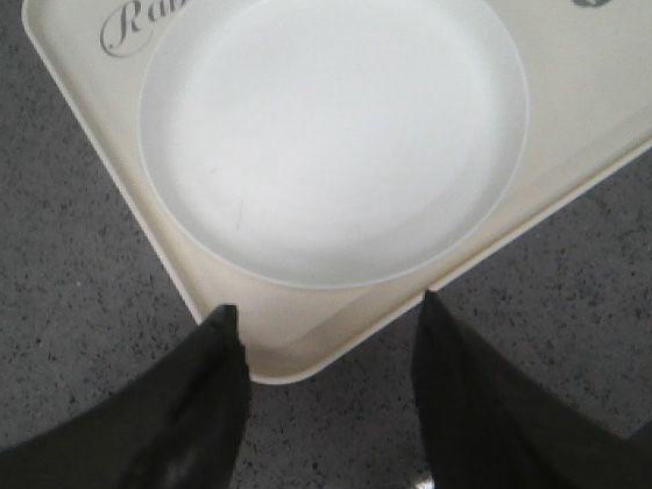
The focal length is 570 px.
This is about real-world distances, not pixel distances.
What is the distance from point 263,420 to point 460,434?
0.553 feet

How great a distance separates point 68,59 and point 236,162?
0.376ft

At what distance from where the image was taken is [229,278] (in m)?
0.269

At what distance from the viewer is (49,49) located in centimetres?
30.6

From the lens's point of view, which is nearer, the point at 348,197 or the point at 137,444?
the point at 137,444

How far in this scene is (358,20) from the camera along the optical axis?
11.77 inches

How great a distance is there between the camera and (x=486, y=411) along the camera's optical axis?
8.6cm

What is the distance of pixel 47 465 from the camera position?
66 mm

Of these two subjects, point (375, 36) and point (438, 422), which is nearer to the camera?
point (438, 422)

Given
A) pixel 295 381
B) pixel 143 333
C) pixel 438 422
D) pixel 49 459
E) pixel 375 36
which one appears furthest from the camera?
pixel 375 36

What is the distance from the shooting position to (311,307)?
262 millimetres

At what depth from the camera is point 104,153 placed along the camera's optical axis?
0.278 metres

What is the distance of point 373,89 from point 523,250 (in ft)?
0.357

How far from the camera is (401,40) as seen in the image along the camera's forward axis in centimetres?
29.3

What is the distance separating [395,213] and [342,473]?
4.53 inches

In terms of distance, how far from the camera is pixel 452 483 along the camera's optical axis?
10.1cm

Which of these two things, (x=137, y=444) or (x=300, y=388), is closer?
(x=137, y=444)

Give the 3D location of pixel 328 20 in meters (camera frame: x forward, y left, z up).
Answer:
(0.301, -0.002, 0.120)

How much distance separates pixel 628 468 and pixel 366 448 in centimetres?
19.0

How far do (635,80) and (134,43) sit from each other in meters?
0.259

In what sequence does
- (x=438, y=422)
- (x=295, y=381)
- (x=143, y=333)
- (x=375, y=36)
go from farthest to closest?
(x=375, y=36) → (x=143, y=333) → (x=295, y=381) → (x=438, y=422)

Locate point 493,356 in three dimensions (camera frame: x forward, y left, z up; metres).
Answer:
(0.096, -0.028, -0.019)

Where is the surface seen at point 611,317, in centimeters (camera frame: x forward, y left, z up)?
(25.0, -12.4, -3.1)
